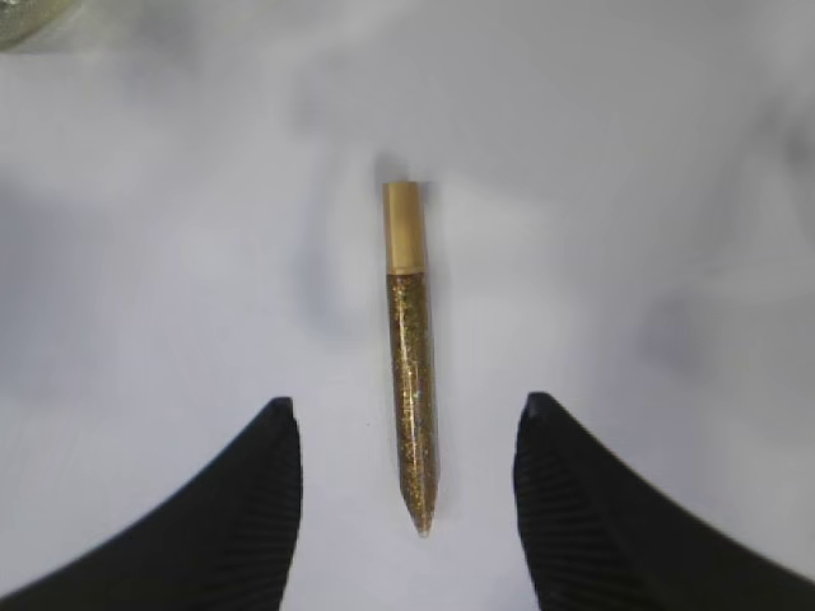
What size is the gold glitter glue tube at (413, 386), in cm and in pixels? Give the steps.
Physical size ≈ 12.9 cm
Endpoints: (400, 182), (423, 536)
Apparent size = √((423 − 400)² + (536 − 182)²) = 355 px
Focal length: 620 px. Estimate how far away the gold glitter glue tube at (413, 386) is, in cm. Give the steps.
Distance from the camera = focal length × physical size ÷ apparent size = 620 × 12.9 ÷ 355 = 22.5 cm
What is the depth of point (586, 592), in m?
0.081
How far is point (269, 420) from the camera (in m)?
0.105
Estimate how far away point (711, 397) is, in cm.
22.9
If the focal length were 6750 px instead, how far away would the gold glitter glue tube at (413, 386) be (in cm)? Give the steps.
Distance from the camera = focal length × physical size ÷ apparent size = 6750 × 12.9 ÷ 355 = 245.3 cm
